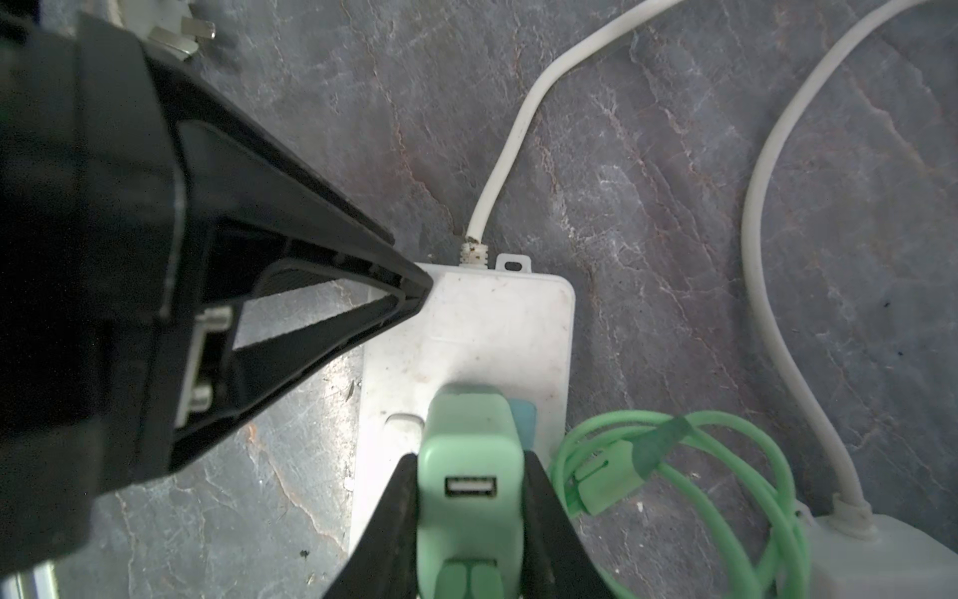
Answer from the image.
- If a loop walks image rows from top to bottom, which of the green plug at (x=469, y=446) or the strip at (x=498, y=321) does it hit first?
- the strip
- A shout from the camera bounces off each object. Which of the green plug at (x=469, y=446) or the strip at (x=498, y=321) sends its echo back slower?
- the strip
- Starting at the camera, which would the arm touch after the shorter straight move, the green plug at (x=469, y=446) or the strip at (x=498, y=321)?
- the green plug
